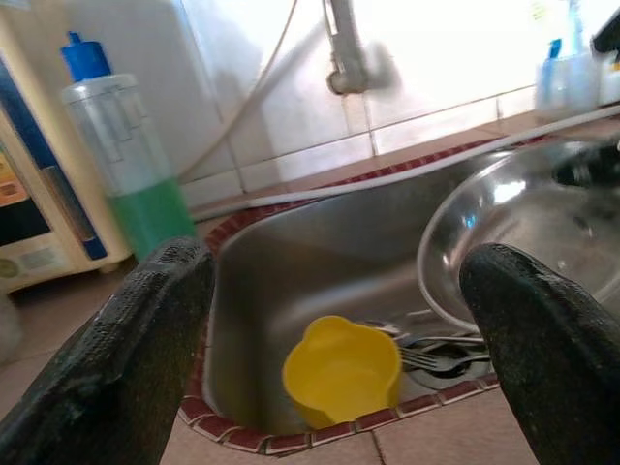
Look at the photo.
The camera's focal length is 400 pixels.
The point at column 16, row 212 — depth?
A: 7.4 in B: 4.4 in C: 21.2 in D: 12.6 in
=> D
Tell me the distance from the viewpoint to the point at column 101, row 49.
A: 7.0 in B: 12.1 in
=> B
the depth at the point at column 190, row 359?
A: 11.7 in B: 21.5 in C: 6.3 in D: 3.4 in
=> D
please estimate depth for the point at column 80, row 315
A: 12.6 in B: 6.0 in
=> A
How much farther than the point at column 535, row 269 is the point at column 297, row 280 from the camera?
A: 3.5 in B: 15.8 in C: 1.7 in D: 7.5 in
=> B
